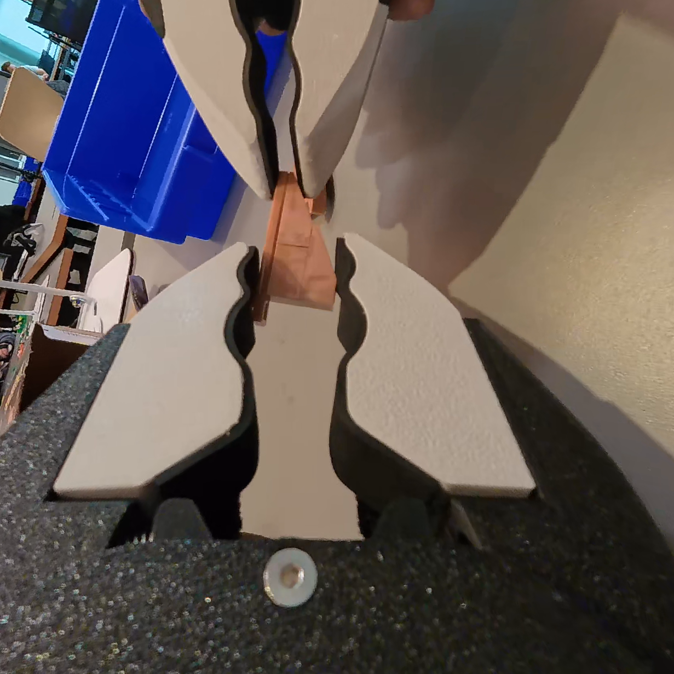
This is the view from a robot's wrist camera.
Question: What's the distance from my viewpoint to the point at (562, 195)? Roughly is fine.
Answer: 6 in

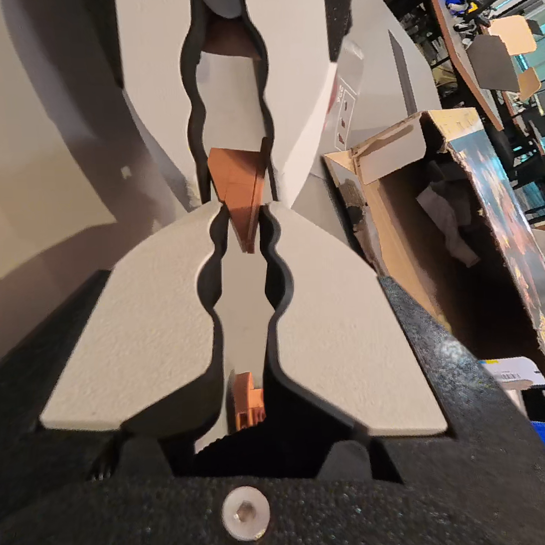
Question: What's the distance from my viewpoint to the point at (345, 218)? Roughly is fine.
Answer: 14 in

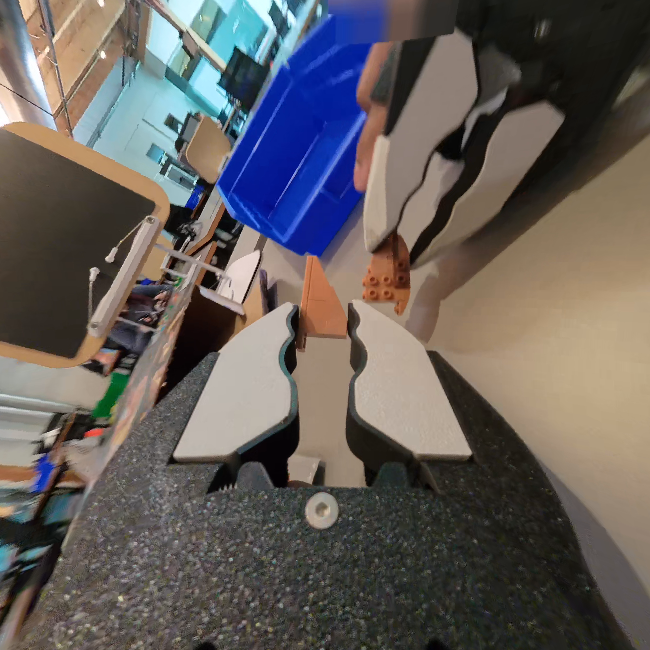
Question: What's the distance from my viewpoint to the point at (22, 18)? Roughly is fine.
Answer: 93 in

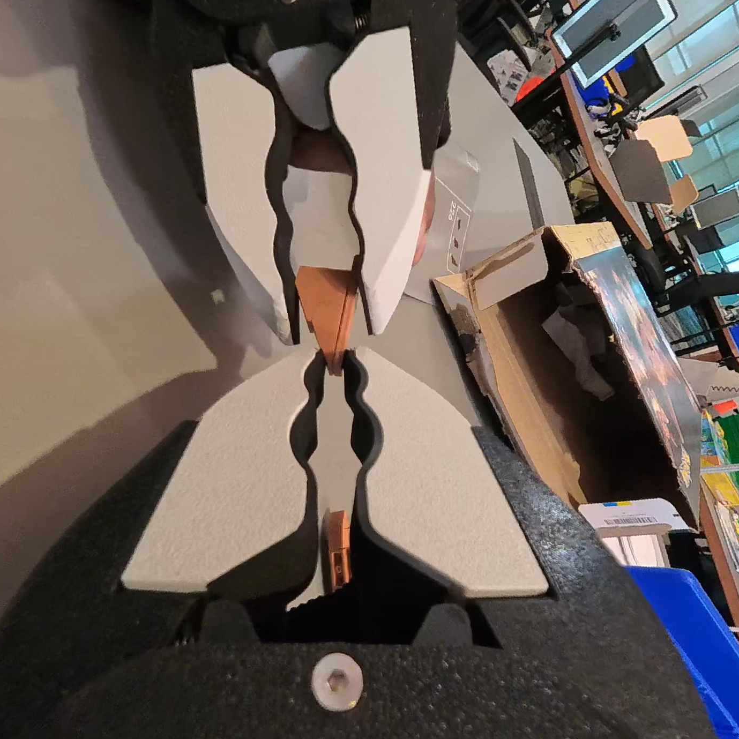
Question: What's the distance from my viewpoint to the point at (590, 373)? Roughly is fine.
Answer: 19 in

